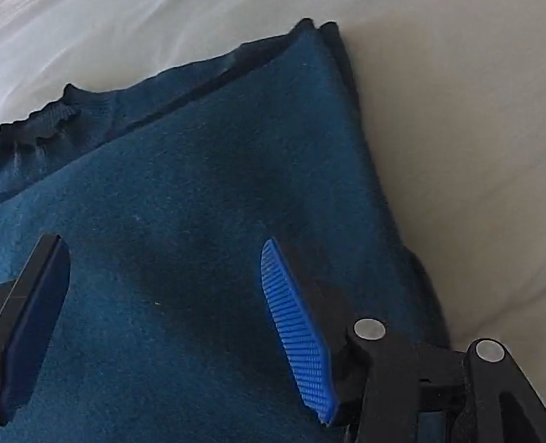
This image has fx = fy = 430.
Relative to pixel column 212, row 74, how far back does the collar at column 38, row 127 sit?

56 millimetres

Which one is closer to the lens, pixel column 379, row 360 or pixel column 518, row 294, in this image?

Pixel column 379, row 360

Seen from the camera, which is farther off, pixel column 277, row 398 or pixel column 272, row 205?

Pixel column 272, row 205

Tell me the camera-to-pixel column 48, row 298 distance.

90 millimetres

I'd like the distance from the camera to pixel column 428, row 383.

80 millimetres

